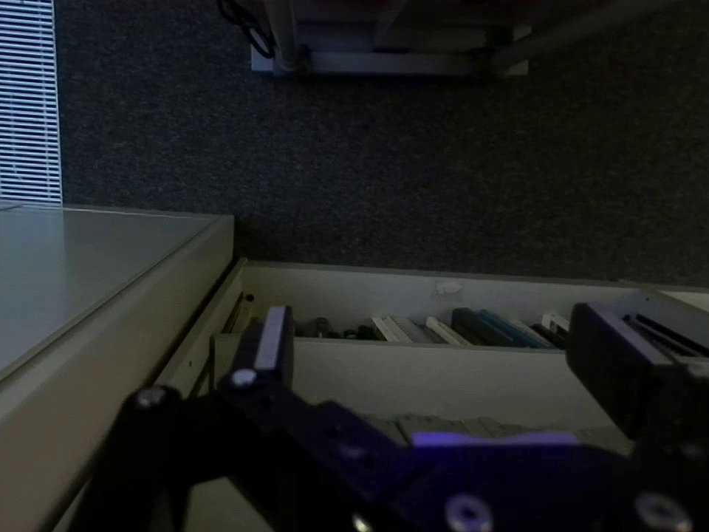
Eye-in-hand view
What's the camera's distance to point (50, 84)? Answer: 110.7cm.
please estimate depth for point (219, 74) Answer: 113.5cm.
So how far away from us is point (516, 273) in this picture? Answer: 130.7cm.
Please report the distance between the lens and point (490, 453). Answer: 8.9cm.
